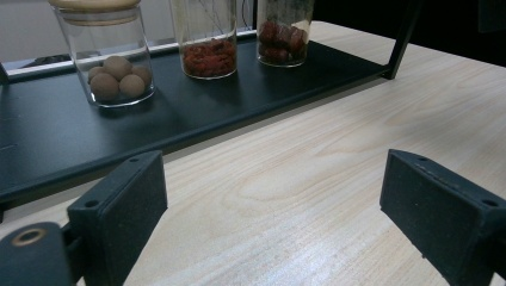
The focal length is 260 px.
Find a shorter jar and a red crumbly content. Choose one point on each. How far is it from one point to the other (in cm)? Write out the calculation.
Shorter jar: pixel (283, 14), depth ≈ 28.3 cm
Red crumbly content: pixel (209, 56), depth ≈ 27.4 cm
Difference across the image ≈ 9.4 cm
Depth difference = 28.3 - 27.4 = 0.9 cm
Straight-line distance = √(difference across the image² + depth difference²) = √(9.4² + 0.9²) = 9.4 cm
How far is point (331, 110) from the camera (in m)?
0.255
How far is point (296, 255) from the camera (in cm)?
13.4
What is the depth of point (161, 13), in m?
1.445
